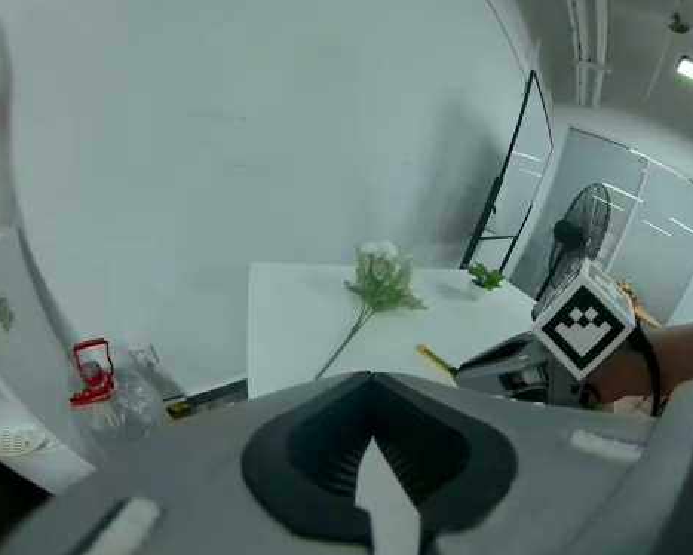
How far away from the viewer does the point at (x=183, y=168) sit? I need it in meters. 0.449 m
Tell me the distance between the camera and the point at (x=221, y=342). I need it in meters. 0.783 m
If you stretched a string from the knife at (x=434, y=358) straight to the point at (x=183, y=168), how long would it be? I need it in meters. 0.656 m
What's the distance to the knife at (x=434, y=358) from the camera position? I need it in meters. 0.277 m
